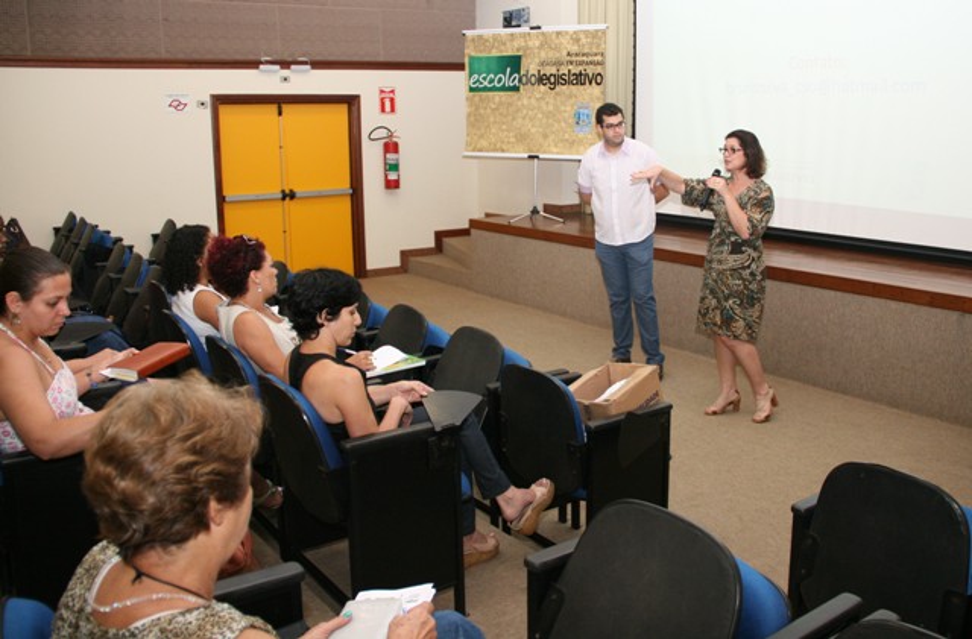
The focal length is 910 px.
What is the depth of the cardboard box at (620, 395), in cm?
351.6
